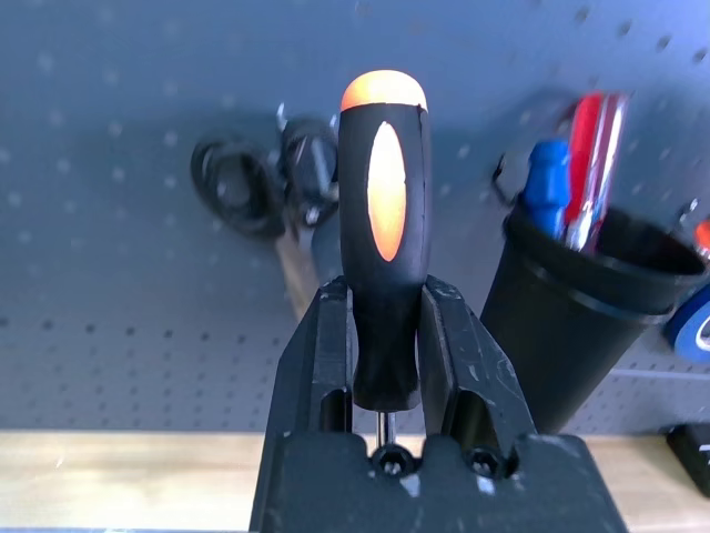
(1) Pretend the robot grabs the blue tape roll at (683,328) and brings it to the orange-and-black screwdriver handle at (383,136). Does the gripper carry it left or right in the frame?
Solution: left
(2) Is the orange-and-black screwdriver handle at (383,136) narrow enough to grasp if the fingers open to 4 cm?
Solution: yes
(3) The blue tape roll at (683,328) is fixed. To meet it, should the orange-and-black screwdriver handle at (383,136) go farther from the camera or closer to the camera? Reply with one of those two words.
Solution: farther
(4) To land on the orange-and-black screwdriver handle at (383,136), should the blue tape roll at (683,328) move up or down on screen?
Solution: up
